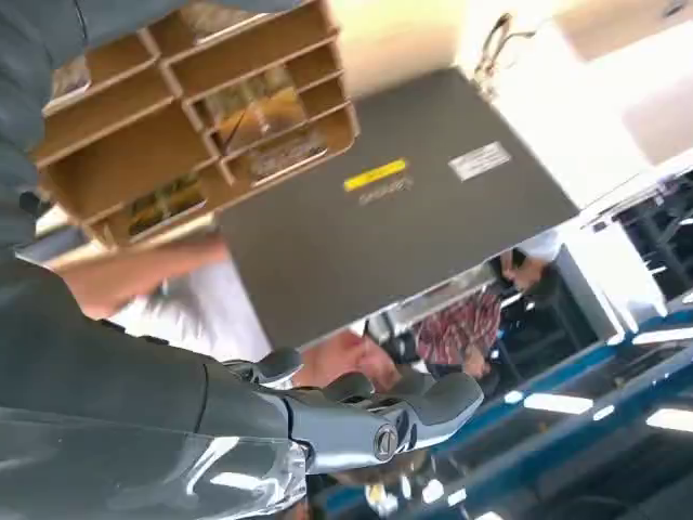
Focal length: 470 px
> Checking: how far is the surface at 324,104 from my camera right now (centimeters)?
Approximately 33cm.
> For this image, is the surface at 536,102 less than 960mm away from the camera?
Yep
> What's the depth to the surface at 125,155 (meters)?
Close to 0.32m.
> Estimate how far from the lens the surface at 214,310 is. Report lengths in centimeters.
Somewhere near 76cm.
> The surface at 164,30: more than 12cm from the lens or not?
Yep
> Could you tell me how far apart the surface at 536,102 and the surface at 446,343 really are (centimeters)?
approx 259cm
